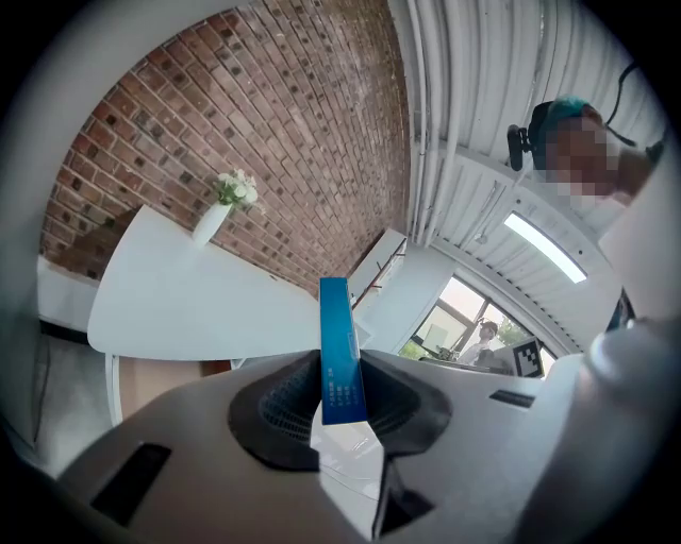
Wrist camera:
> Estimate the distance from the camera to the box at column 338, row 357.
I'd say 9.7 cm.
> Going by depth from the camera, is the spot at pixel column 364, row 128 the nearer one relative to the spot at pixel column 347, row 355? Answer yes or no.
no
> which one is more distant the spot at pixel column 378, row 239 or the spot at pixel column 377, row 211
The spot at pixel column 378, row 239.
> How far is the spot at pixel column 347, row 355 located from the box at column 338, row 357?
Straight line: 0.6 cm.
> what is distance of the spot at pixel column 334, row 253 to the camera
It's about 141.7 cm away.
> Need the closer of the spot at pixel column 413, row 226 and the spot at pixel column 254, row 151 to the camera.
That's the spot at pixel column 254, row 151.
